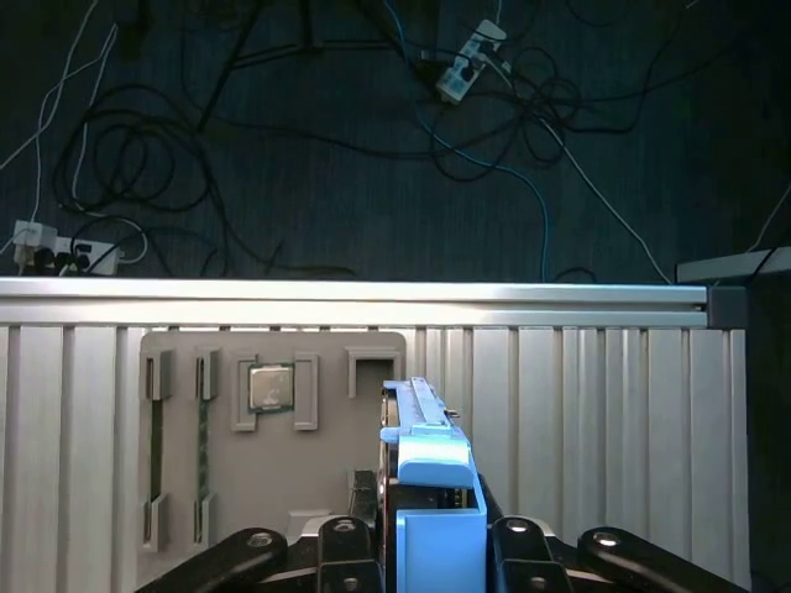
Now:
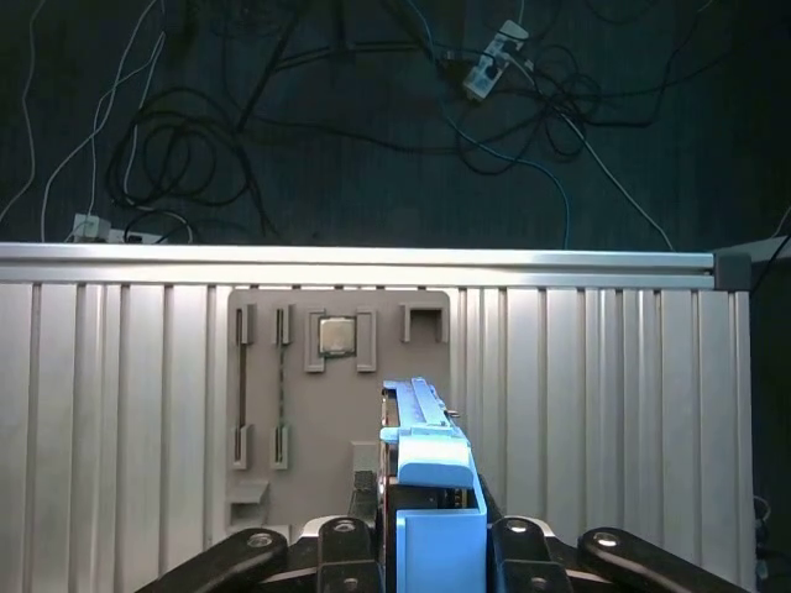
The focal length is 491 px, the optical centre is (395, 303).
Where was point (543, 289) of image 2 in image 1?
[514, 329]
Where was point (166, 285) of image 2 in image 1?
[65, 327]
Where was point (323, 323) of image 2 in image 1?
[254, 372]
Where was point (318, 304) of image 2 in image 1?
[249, 349]
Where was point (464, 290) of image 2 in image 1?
[422, 331]
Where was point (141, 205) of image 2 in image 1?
[91, 211]
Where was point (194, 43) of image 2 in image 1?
[150, 37]
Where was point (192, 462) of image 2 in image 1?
[96, 540]
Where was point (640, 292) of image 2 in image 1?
[625, 331]
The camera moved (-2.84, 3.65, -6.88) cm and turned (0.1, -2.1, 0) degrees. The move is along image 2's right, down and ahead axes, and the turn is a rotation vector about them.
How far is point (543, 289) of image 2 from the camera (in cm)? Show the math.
Same point in image 1: (514, 329)
Lens distortion: small
Without the rotation = (514, 329) rotated by (-0.1, 2.1, 0) degrees = (533, 330)
Shift in y = 330 − 289 = 41 px
Pixels from centre = 330 − 303 = 27 px
Depth = (focal length × move down − pixels from centre × move ahead) ÷ shift = (491 × 3.65 − 27 × (-6.88)) ÷ 41 = (1792.15 − (-185.76)) ÷ 41 = 1977.91 ÷ 41 = 48.2 cm
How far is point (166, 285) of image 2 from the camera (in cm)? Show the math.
Same point in image 1: (65, 327)
Lens distortion: small
Without the rotation = (65, 327) rotated by (-0.1, 2.1, 0) degrees = (90, 327)
Shift in x = 90 − 166 = -76 px
Pixels from centre = 90 − 395 = -305 px
Depth = (focal length × move right − pixels from centre × move ahead) ÷ shift = (491 × (-2.84) − (-305) × (-6.88)) ÷ (-76) = (-1394.44 − 2098.4) ÷ (-76) = -3492.84 ÷ (-76) = 46.0 cm
